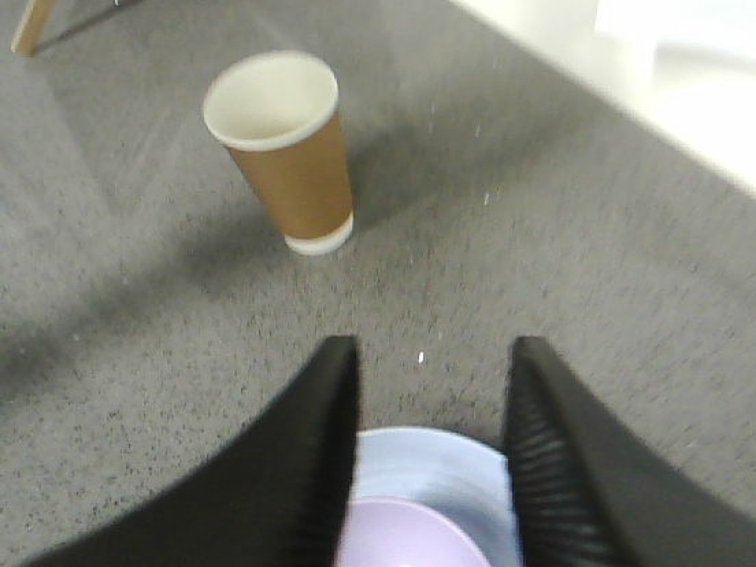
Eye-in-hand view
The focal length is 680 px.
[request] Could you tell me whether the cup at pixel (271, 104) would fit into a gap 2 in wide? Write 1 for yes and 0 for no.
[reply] 0
